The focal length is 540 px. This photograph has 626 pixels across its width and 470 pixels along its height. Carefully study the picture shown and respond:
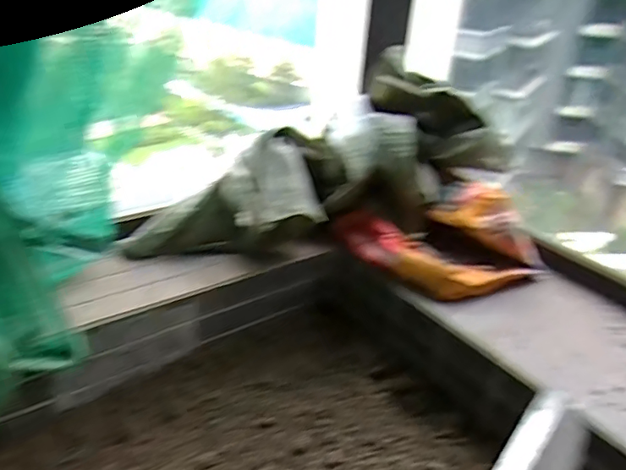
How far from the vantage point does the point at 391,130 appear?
916mm

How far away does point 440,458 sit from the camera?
0.73 meters

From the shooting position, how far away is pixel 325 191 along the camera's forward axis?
3.393 feet

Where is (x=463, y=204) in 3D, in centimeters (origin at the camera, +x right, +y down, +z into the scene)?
(23.9, -4.9, 86.5)

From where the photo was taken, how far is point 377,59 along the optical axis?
1040mm

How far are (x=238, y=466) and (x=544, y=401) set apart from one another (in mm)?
431

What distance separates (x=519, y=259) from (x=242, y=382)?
0.48m

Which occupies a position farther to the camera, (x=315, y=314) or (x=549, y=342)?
(x=315, y=314)

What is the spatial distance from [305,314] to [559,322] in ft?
1.34

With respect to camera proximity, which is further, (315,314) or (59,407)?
(315,314)

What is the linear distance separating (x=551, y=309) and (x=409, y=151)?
1.086 feet

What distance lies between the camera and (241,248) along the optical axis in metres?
0.89

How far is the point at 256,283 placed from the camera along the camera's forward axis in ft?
3.04

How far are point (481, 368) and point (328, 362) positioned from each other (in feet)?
0.87

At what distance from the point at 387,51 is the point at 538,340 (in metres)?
0.57

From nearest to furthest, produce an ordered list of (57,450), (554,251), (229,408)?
(57,450)
(229,408)
(554,251)

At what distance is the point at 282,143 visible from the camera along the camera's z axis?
0.92 meters

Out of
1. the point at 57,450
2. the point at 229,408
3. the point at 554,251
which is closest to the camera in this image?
the point at 57,450

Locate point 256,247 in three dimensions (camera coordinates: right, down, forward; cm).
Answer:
(-9.2, 2.0, 88.7)

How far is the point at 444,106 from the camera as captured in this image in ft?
3.09

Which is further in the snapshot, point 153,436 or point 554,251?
point 554,251

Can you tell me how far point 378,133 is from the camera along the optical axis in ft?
2.98

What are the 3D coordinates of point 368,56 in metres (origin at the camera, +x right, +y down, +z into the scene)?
(0.107, -0.346, 1.052)
